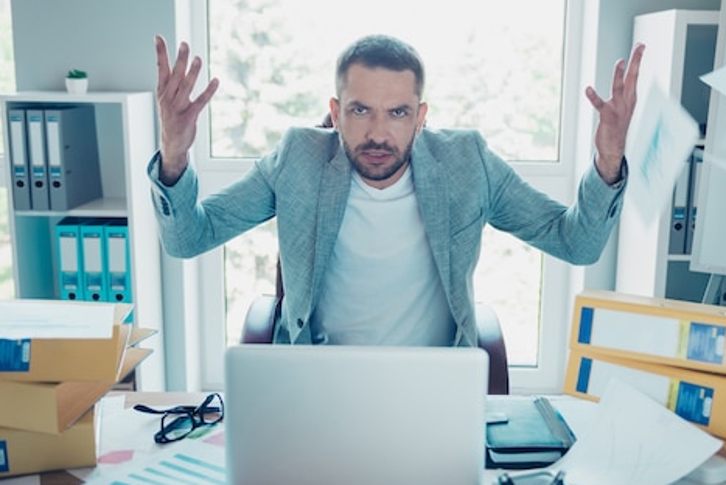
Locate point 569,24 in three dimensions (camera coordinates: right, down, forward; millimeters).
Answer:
(783, -827, 2849)

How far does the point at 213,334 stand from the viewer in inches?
123

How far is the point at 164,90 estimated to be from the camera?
149cm

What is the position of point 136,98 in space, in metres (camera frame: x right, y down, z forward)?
(-0.76, -0.48, 2.54)

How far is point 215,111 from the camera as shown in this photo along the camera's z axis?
117 inches

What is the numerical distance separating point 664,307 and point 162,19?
2.13m

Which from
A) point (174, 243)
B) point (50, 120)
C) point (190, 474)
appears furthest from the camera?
point (50, 120)

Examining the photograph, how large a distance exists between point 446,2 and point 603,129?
5.10ft

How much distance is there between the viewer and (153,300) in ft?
9.03

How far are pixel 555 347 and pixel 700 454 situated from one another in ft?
6.82

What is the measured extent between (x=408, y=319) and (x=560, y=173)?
137cm

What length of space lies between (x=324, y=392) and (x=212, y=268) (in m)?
2.13

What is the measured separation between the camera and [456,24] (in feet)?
9.52

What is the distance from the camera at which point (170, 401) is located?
4.74 feet

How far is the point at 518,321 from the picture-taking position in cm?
316

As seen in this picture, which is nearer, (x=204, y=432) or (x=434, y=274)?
(x=204, y=432)

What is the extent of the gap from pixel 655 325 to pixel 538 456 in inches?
10.6

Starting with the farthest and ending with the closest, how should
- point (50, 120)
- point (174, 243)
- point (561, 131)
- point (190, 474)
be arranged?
point (561, 131) → point (50, 120) → point (174, 243) → point (190, 474)

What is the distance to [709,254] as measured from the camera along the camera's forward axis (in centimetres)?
212

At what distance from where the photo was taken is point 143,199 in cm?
263

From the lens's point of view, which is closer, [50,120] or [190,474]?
[190,474]

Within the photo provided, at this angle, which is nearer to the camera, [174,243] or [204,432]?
[204,432]

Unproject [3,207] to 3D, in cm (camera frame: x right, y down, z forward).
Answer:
(-142, -14, 304)
